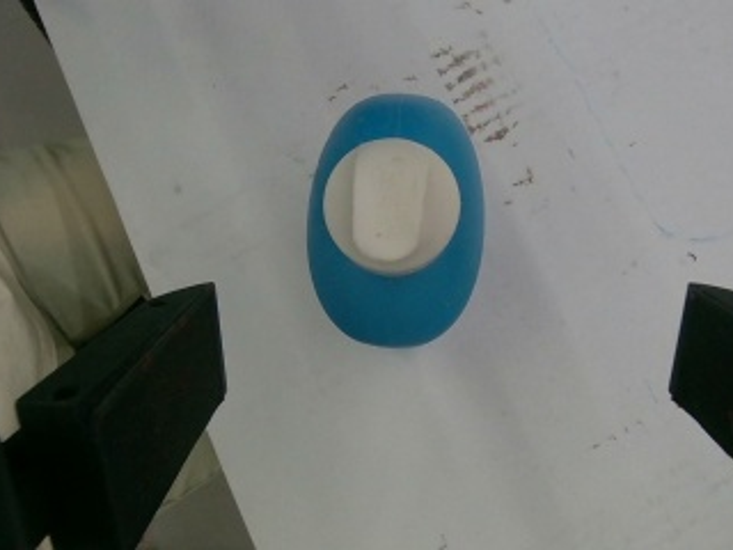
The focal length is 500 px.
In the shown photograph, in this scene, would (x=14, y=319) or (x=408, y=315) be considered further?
(x=14, y=319)

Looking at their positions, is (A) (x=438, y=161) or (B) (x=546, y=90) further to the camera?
(B) (x=546, y=90)

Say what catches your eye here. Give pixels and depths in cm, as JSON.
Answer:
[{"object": "bottle", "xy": [397, 223], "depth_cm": 10.6}]

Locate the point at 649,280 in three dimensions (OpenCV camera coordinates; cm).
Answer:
(17.5, 0.3, 29.6)

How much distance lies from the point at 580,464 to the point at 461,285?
208 millimetres

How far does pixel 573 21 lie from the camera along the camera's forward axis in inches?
12.57

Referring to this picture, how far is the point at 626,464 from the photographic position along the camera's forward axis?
0.285 m

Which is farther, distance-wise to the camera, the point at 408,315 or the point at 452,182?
the point at 408,315

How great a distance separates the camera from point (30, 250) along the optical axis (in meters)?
0.445

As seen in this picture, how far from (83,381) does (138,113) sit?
0.316m

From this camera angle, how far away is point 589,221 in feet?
0.995

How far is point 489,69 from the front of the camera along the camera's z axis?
320mm

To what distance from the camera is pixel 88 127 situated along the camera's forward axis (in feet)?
1.106

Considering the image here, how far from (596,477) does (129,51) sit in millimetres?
404

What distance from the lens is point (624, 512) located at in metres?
0.282

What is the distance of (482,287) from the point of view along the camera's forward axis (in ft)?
0.999

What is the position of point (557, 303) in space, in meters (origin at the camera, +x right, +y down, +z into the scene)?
(0.118, 0.018, 0.299)

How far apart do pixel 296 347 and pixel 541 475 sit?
0.167 metres
